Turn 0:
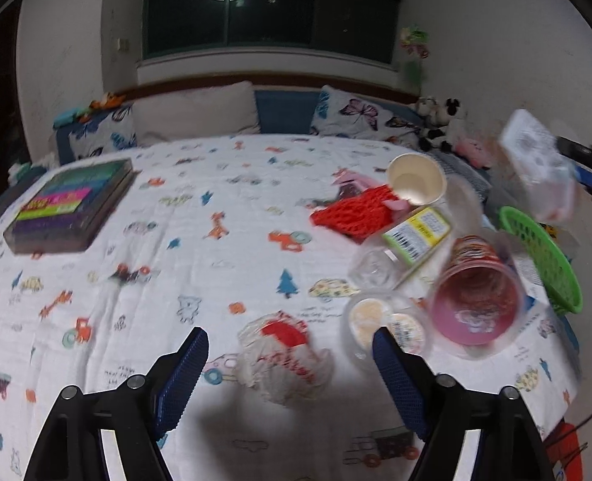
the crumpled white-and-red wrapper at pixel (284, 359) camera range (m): 0.13
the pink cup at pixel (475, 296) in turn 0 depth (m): 0.22
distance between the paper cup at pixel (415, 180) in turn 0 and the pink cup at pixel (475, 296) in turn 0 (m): 0.16
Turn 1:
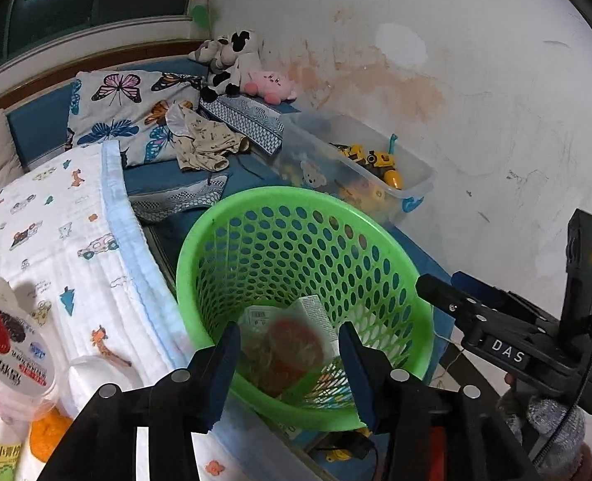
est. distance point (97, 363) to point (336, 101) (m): 1.00
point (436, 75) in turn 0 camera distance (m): 1.25
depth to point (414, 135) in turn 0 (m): 1.22
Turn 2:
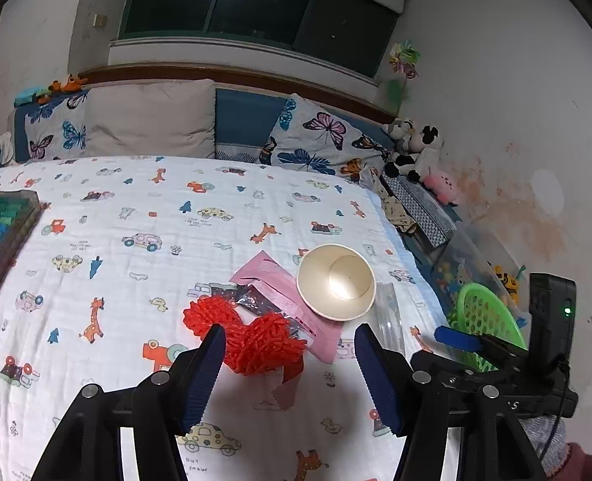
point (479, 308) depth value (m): 0.41
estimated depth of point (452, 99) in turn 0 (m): 1.04
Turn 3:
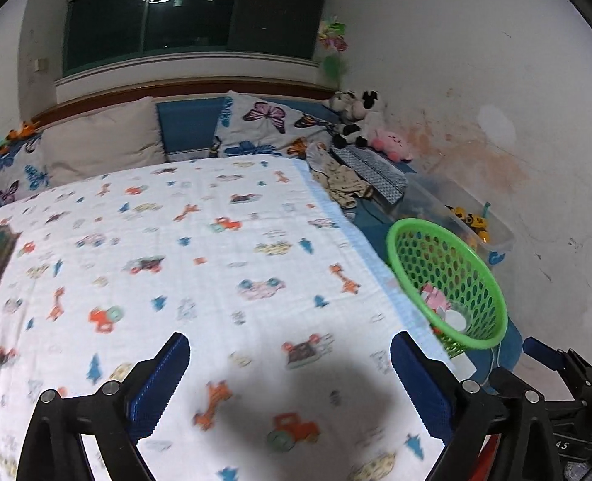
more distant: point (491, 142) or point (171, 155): point (171, 155)
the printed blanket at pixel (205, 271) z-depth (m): 0.29
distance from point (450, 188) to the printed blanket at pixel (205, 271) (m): 1.07
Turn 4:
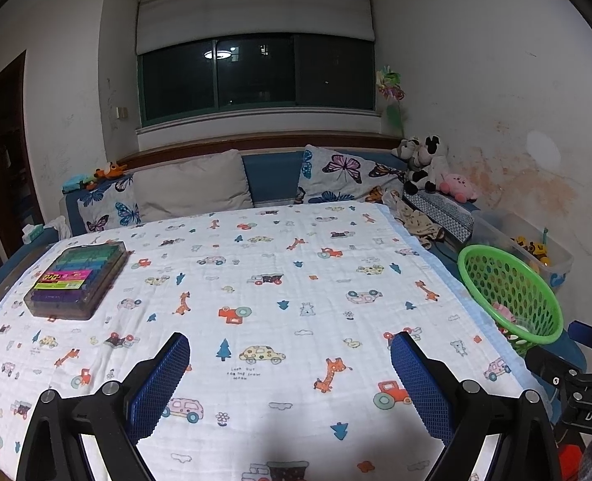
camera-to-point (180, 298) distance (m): 0.35
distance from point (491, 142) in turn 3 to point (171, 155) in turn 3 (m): 1.41
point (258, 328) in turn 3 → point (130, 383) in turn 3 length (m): 0.19
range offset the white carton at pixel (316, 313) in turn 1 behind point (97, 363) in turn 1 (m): 0.25
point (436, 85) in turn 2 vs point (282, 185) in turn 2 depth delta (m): 0.70
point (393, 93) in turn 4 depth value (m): 1.33
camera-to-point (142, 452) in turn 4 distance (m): 0.14
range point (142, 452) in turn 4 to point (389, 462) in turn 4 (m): 0.23
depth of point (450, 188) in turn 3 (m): 0.96
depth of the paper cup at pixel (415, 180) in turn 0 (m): 0.29
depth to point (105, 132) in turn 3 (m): 0.79
